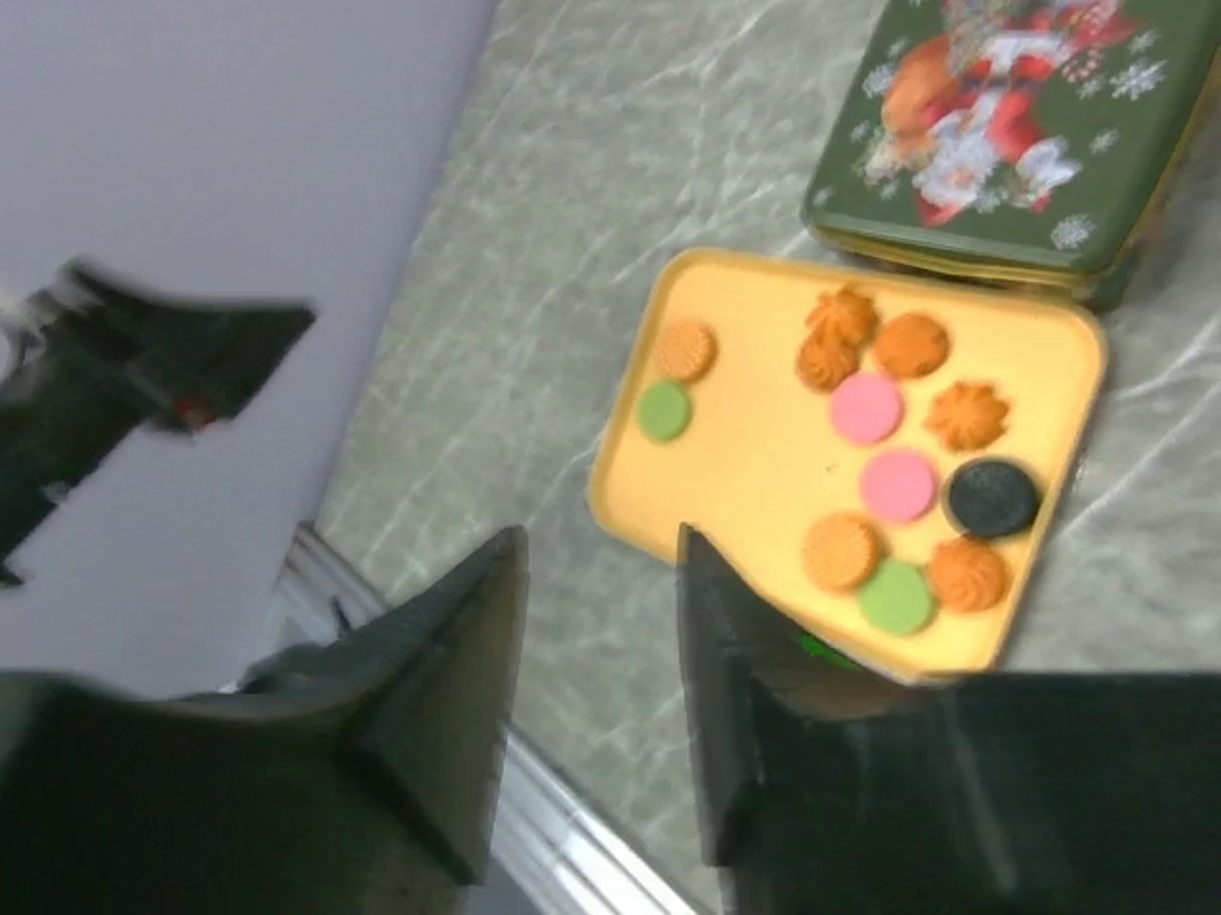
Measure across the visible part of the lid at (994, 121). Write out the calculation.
Actual span ≈ 17.0 cm
Endpoints: (844, 105), (1178, 142)
Apparent span = √((1178 - 844)² + (142 - 105)²) = 336 px
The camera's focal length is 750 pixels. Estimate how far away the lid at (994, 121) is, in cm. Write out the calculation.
Depth = focal length × actual span / apparent span = 750 × 17.0 / 336 = 37.9 cm
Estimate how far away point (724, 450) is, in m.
0.526
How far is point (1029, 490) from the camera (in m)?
0.390
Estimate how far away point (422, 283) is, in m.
0.796
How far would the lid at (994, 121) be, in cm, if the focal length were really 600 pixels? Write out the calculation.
Depth = focal length × actual span / apparent span = 600 × 17.0 / 336 = 30.4 cm
